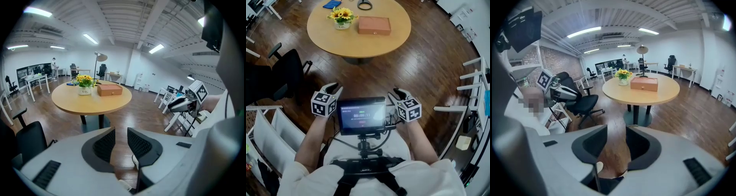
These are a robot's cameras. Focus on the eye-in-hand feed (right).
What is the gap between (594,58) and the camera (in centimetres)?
453.5

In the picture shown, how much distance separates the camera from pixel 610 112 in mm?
1367

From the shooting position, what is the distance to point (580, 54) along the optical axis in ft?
12.591

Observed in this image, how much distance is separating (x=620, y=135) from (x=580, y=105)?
0.854m

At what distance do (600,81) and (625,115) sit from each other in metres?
3.352

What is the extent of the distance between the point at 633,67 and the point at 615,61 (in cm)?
180.9

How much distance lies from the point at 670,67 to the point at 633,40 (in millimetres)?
3289

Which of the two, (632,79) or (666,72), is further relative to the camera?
(666,72)

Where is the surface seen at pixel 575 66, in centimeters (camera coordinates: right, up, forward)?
(-270.7, 215.4, 343.1)

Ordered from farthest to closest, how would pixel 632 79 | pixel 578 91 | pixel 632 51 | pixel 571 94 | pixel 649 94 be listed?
pixel 632 51 → pixel 578 91 → pixel 632 79 → pixel 649 94 → pixel 571 94

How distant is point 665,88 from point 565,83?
4.955 ft

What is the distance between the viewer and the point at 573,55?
3183mm

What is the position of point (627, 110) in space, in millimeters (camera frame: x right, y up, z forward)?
(291, -268, 1310)

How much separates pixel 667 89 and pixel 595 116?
1.378m

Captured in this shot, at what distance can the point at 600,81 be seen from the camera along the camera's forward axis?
12.715 ft

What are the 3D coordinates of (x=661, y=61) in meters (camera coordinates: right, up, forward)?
(2.859, 2.181, 2.635)

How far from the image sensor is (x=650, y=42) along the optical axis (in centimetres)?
265.5

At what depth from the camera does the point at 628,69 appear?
5.137 metres

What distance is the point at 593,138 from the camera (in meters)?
0.071

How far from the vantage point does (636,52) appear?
4.282 metres

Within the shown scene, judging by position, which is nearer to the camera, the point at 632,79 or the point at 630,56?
the point at 632,79

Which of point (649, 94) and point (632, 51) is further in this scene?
point (632, 51)

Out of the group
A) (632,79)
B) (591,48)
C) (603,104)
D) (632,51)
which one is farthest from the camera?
(632,51)
